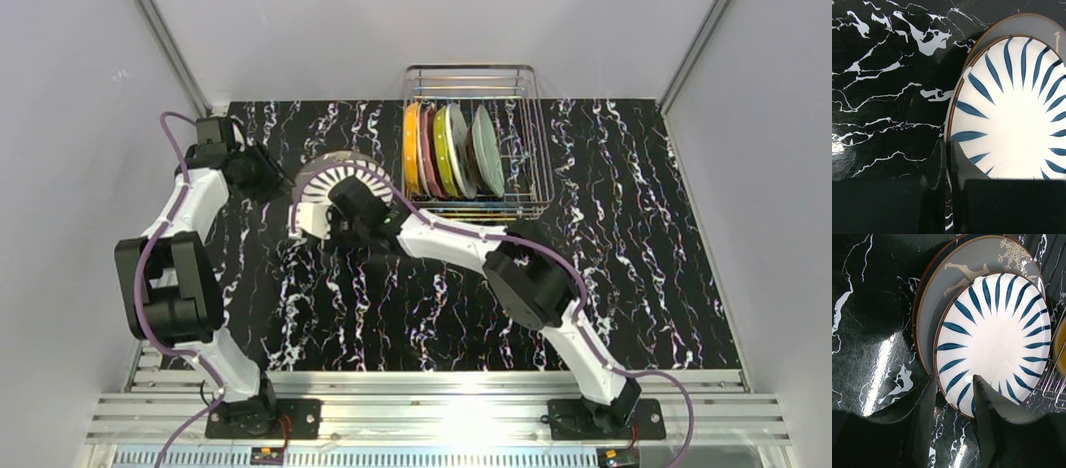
In this image, the grey deer plate at (967,268) sits on the gripper's right.
Relative to the camera, the grey deer plate at (967,268) sits at a depth of 21.9 centimeters.
